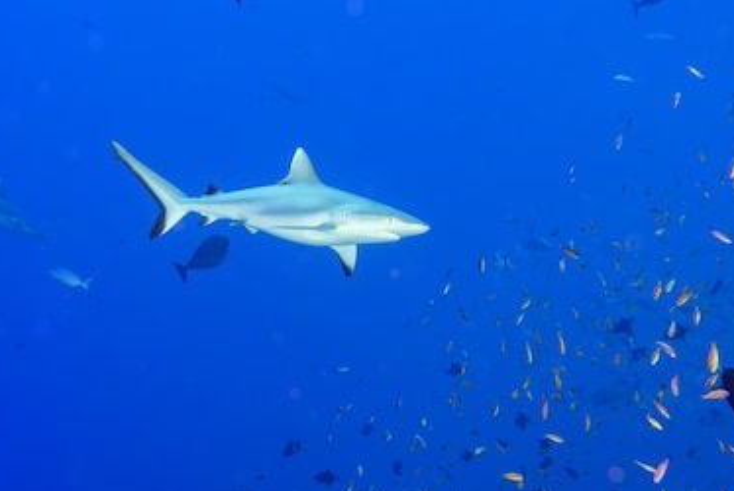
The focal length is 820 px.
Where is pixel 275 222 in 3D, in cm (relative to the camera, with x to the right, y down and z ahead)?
(-59, -15, 527)

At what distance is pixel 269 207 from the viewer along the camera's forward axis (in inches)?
208

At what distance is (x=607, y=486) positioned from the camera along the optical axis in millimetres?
36346

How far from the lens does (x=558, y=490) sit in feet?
125

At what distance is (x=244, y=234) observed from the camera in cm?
3904

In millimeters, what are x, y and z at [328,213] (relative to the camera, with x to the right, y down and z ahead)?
(-245, -206, 5194)

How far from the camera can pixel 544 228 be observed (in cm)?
4643

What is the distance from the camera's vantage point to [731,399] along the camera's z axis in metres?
5.46

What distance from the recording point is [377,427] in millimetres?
41759

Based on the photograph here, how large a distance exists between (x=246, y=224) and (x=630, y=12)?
4554 centimetres

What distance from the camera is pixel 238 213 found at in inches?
210

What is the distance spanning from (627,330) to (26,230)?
32.3 ft

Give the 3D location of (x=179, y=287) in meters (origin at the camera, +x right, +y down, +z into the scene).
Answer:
(-10.80, 2.42, 46.96)

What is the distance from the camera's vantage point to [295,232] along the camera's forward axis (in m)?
5.30

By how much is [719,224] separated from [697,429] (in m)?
10.2
